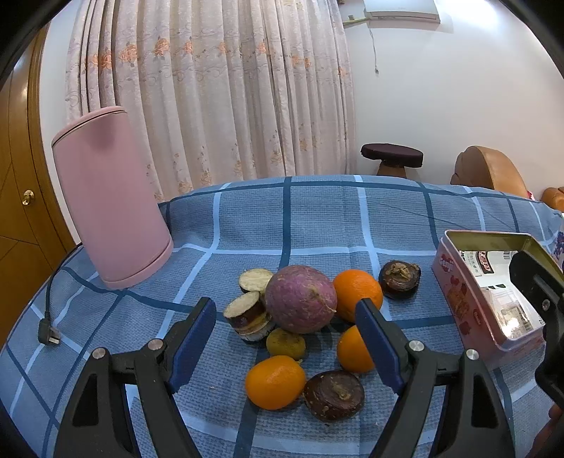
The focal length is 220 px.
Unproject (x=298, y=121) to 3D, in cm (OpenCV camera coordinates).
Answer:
(10.4, -88.7, 141.2)

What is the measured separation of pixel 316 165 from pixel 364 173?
960 millimetres

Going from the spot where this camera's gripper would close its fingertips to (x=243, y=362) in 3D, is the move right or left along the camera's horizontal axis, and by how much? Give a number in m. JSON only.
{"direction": "left", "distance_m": 0.032}

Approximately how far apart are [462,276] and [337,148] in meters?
2.094

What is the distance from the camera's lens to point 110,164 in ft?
0.581

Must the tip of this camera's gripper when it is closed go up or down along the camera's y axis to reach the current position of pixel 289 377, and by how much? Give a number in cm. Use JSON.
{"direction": "down", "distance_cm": 4.6}

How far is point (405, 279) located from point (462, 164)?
74.71 inches

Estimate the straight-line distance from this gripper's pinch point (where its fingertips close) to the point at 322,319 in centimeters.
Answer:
2.9

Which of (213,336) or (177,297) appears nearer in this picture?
(213,336)

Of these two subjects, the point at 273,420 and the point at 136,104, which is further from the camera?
the point at 136,104

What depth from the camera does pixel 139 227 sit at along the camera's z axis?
9.11 inches

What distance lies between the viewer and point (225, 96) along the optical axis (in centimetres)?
89.8

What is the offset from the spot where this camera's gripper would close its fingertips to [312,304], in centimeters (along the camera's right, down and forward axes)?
(1.8, 0.3, -0.1)

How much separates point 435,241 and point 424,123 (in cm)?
233.0

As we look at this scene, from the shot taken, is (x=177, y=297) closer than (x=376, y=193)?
Yes

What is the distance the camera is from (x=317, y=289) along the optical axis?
13.1 cm

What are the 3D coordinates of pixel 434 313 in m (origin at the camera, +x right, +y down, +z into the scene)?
(0.143, 0.067, 0.162)

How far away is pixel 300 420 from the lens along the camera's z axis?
0.106m

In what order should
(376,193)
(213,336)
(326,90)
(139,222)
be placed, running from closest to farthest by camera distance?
(213,336) → (139,222) → (376,193) → (326,90)

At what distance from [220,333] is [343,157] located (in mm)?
2280

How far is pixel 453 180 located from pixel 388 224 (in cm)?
208.9

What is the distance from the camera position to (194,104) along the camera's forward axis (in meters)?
0.803

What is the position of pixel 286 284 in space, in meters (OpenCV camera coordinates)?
(0.002, 0.026, 0.137)

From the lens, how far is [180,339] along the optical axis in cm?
7.5

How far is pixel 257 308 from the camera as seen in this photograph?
0.154 m

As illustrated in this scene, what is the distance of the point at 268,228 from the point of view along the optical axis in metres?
0.289

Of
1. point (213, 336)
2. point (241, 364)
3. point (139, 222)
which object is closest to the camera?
point (241, 364)
